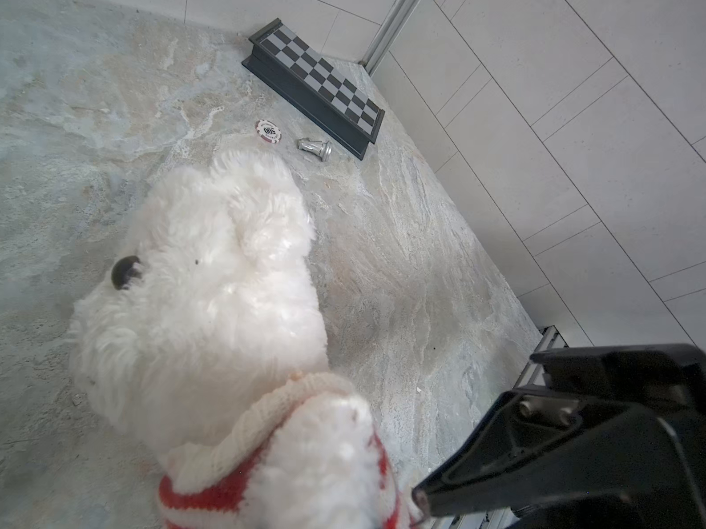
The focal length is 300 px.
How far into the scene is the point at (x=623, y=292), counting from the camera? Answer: 621 mm
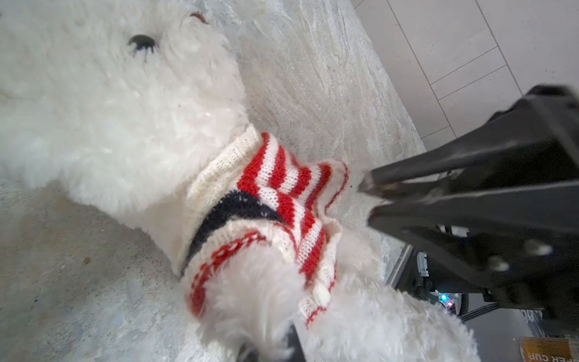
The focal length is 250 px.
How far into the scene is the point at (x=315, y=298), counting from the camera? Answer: 123 mm
